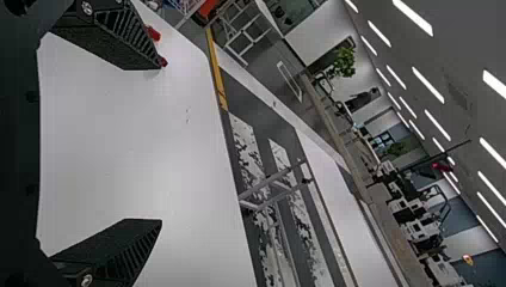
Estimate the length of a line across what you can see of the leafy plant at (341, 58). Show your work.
Real size ≈ 81.0 cm
Edge pixels: (341, 47), (341, 75)
Size in the image = 75 − 47 = 28 px
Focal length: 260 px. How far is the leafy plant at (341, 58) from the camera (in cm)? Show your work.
Depth = focal length × real size / size in the image = 260 × 81.0 / 28 = 752.1 cm
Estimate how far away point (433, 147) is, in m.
7.699
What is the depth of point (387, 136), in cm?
816.7
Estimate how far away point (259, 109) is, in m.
3.472
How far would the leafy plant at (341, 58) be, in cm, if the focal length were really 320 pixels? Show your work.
Depth = focal length × real size / size in the image = 320 × 81.0 / 28 = 925.7 cm
